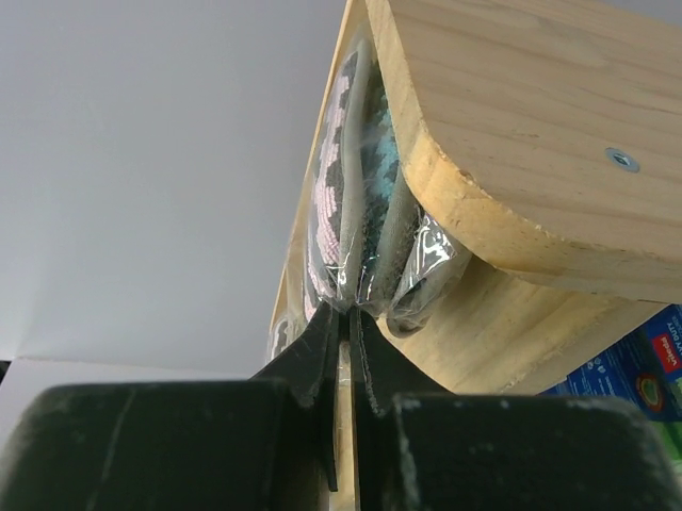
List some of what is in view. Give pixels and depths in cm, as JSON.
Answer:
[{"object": "oval sponge", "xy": [343, 192], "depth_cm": 14.3}, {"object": "shelf", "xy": [512, 139], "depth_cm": 10.3}]

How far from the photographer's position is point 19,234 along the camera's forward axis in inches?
20.50

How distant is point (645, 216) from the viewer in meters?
0.10

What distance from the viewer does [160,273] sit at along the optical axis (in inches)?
23.90

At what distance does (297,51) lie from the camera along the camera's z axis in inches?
14.32

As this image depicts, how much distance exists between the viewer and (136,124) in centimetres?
41.0

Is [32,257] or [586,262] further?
[32,257]

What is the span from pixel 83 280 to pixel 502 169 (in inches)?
26.27

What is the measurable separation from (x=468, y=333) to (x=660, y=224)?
0.08 metres

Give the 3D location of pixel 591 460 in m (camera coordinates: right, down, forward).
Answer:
(0.018, 0.015, 0.030)

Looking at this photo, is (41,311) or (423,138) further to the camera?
(41,311)

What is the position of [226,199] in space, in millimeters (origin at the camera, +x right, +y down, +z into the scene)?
(-148, -75, 504)

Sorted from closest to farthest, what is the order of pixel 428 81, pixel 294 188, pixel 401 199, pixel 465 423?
1. pixel 465 423
2. pixel 428 81
3. pixel 401 199
4. pixel 294 188

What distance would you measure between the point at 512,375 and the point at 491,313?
0.02 metres

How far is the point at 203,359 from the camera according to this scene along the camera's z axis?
822 mm

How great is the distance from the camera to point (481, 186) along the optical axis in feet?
0.28

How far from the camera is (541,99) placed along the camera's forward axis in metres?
0.12

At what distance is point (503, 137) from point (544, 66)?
6.2 cm
